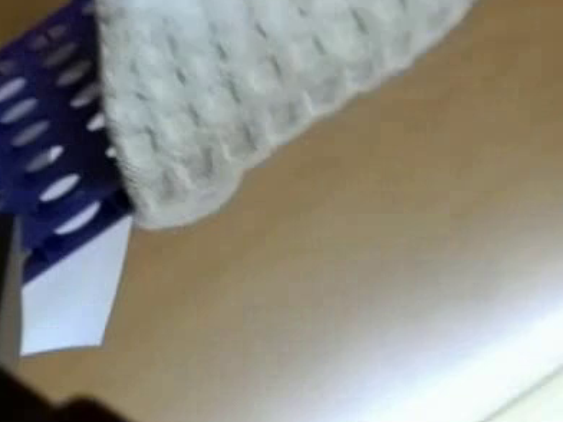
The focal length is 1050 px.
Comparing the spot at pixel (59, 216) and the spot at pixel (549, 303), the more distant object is the spot at pixel (549, 303).
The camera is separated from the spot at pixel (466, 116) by 31 inches.
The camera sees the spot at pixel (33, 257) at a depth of 16 inches.
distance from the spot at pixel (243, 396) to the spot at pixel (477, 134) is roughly 11 inches
